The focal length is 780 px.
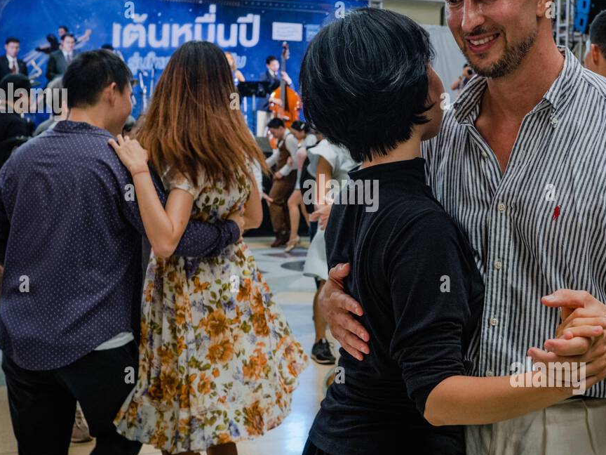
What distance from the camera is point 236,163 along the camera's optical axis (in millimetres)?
2623

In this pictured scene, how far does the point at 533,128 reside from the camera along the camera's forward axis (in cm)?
137

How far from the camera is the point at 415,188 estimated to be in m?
1.33

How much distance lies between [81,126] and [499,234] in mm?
1578

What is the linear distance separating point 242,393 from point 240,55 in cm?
1276

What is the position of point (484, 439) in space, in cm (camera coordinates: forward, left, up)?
(142, -33, -39)

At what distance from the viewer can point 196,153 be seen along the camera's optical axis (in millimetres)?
2547

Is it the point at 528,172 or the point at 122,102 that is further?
the point at 122,102

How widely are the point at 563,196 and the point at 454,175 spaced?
22 cm

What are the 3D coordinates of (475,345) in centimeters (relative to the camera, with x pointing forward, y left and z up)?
(138, -31, -21)

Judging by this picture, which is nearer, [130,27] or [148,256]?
[148,256]

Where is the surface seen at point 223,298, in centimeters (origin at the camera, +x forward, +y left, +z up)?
(266, 27, -24)

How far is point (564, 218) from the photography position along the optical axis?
4.28 ft

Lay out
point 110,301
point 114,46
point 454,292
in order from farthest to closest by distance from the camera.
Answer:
point 114,46 > point 110,301 > point 454,292

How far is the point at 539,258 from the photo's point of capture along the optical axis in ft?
4.35

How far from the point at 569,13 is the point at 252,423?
11.1 metres

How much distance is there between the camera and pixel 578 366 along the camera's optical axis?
1079 mm

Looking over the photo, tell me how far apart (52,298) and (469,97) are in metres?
1.45

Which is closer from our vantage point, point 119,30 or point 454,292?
point 454,292

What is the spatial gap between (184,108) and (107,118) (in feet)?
0.83

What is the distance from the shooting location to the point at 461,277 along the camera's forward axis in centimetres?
124

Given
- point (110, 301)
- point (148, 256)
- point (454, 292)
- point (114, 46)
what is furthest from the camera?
point (114, 46)

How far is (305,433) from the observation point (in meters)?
3.96
